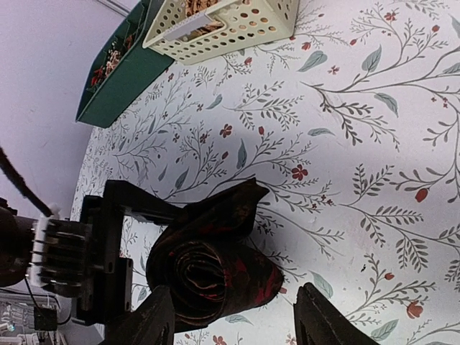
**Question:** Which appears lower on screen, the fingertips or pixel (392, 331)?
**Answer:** pixel (392, 331)

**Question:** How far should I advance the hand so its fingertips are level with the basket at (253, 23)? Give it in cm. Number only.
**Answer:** 21.4

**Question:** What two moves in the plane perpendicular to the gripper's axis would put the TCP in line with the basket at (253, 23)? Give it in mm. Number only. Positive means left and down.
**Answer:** -23, -133

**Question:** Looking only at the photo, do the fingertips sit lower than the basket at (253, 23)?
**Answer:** yes

